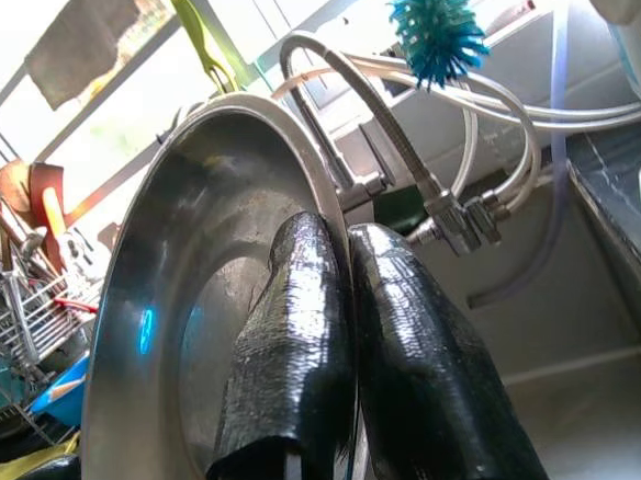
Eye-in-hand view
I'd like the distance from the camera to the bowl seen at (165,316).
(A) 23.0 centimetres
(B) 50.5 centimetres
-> (A)
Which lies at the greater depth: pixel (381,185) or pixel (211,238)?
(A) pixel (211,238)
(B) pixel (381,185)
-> (B)
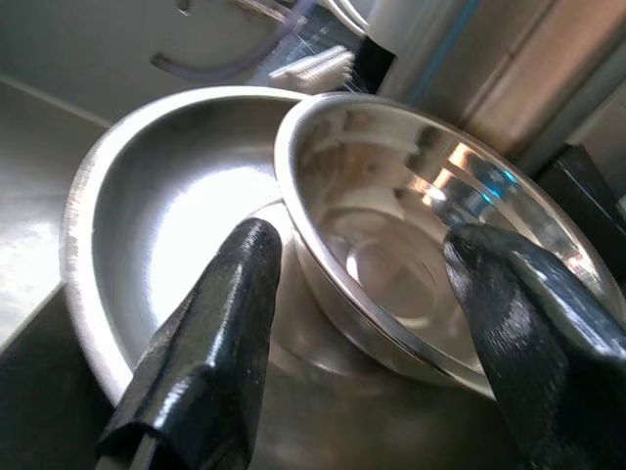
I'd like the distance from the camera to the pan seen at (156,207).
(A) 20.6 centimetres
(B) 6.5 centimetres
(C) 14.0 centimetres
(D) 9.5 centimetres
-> (C)
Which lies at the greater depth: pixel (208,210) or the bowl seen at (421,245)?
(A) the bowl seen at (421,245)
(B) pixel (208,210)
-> (A)
